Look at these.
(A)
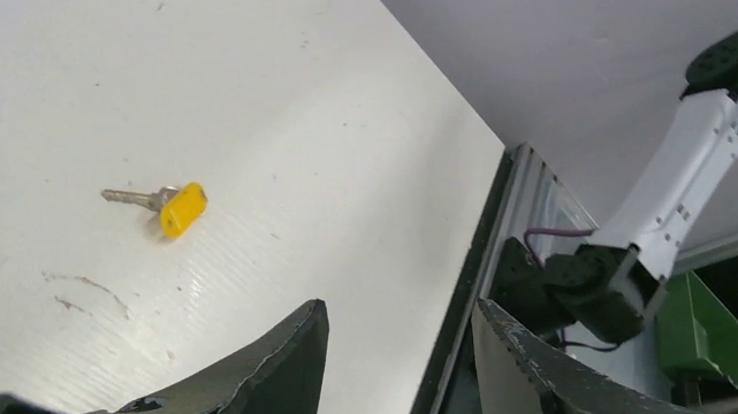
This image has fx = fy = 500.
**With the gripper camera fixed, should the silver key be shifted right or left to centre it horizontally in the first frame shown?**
right

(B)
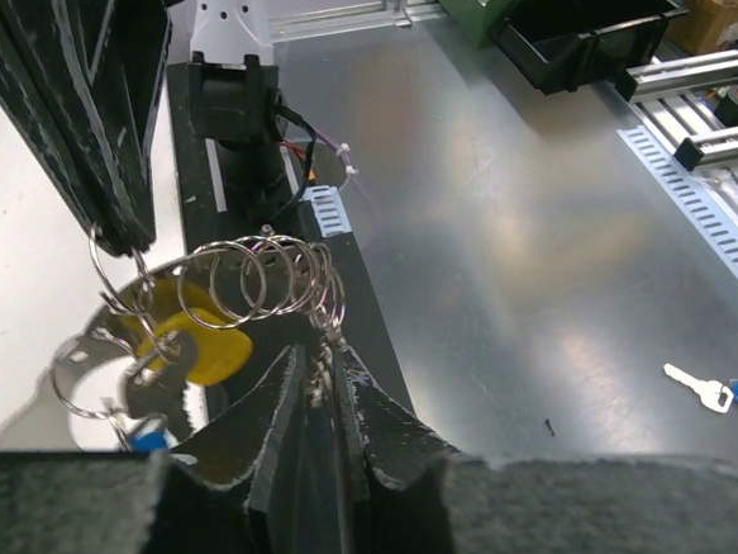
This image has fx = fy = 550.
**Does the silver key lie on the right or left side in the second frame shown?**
right

